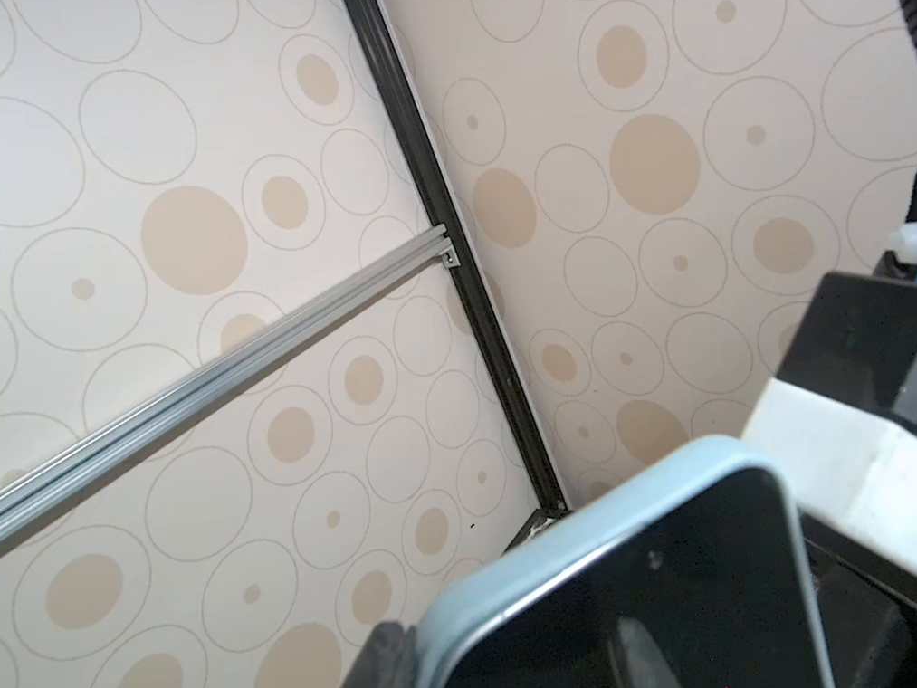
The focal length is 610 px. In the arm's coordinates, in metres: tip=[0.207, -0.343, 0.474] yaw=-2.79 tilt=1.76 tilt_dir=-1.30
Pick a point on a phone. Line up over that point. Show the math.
Phone: pixel (680, 557)
Where the gripper would land: (500, 658)
Error right in the image ≈ 0.032 m
Error up in the image ≈ 0.011 m
Image right, in the arm's axes = (cos(yaw), sin(yaw)) = (cos(-2.79), sin(-2.79)) = (-0.939, -0.344)
Image up, in the arm's axes = (-sin(yaw), cos(yaw)) = (0.344, -0.939)
Move = error right × image right + error up × image up = 0.032 × (-0.939, -0.344) + 0.011 × (0.344, -0.939) = (-0.026, -0.021) m
Goal = tip + move = (0.207, -0.343) + (-0.026, -0.021) = (0.181, -0.364) m
Length of the move = √((-0.026)² + (-0.021)²) = 0.033 m
Lined up before moving (within 0.02 m)? 0.033 ≥ 0.02, so no
